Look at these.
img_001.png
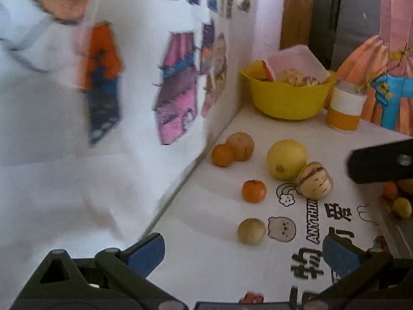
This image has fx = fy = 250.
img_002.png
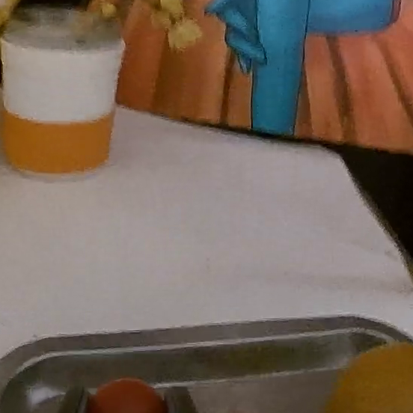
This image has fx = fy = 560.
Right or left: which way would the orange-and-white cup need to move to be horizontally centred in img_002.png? right
